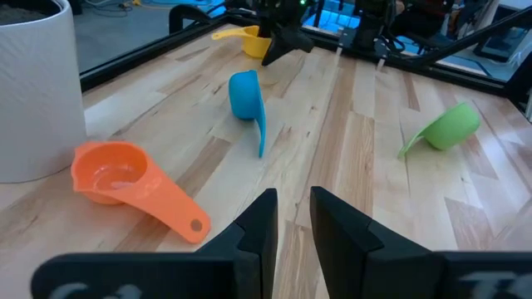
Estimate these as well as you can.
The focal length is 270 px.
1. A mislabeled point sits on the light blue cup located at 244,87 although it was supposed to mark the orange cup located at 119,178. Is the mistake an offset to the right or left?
right
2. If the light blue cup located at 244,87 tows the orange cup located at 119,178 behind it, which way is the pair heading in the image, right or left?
right
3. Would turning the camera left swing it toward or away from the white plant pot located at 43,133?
toward
